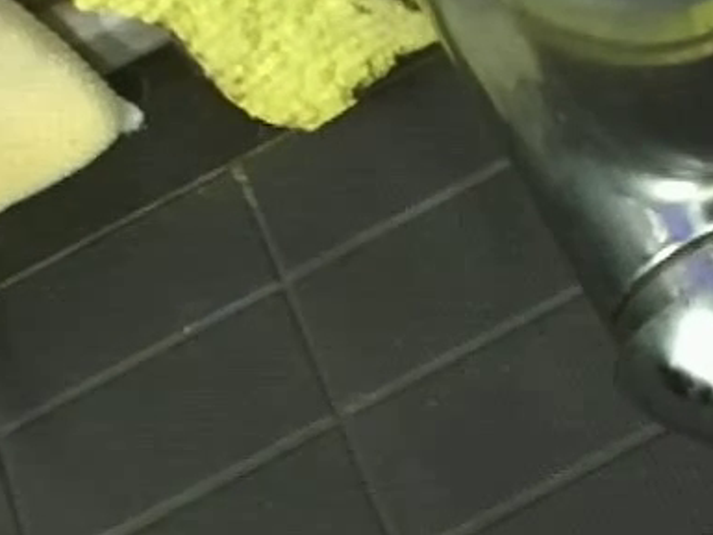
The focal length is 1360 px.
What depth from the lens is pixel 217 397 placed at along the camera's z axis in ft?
1.38

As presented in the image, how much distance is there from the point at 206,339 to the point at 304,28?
109 millimetres

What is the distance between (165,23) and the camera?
0.34 meters

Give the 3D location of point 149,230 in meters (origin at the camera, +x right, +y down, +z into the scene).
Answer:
(-0.062, -0.011, 0.444)

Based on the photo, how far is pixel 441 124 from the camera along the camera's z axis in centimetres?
42.1

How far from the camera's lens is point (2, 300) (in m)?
0.46

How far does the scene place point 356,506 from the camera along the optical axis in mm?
389

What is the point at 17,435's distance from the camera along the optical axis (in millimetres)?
439

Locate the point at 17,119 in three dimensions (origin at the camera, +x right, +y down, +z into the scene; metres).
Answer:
(-0.078, -0.035, 0.350)

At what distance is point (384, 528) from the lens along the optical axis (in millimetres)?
384

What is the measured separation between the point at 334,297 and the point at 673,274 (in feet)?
0.66

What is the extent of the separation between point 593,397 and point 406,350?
5.8 cm

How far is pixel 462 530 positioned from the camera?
14.74 inches

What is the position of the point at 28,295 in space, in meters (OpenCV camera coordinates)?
(-0.099, 0.009, 0.453)

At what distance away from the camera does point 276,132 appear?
17.22 inches

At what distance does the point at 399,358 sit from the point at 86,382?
0.10 metres
